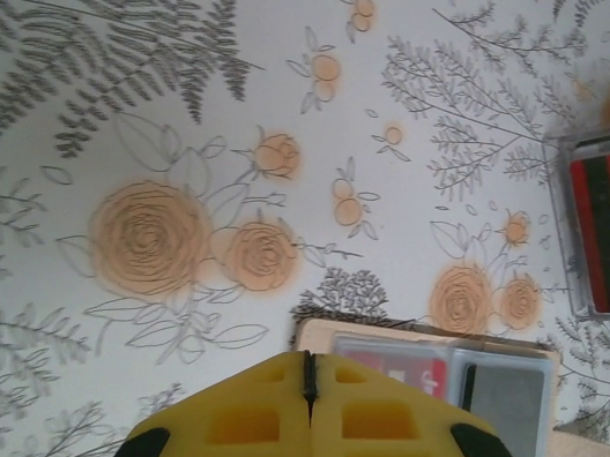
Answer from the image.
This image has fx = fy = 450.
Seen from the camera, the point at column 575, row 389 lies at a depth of 0.257 m.
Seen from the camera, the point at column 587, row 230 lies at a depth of 0.245 m.
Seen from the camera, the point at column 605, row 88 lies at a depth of 0.276 m.
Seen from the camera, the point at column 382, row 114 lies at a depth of 0.200 m.
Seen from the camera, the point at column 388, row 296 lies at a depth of 0.200 m.
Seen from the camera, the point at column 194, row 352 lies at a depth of 0.162 m.
